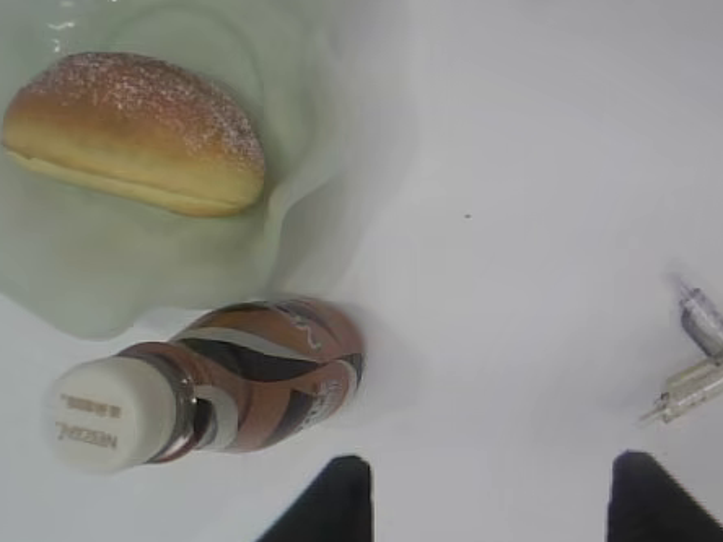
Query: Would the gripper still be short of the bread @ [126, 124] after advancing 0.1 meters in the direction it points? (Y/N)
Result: Y
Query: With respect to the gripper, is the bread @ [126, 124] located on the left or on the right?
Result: left
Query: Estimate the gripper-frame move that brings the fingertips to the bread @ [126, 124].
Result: left 0.144 meters; up 0.022 meters; forward 0.228 meters
